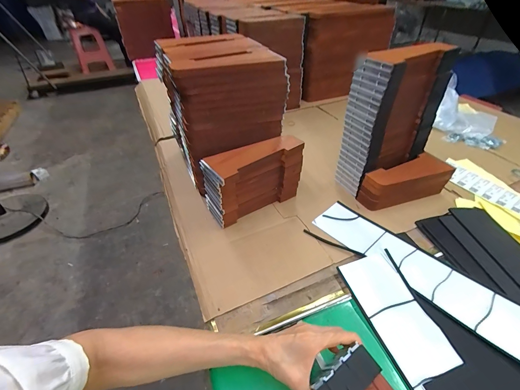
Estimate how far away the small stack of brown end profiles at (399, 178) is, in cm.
63.0
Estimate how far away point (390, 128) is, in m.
0.563
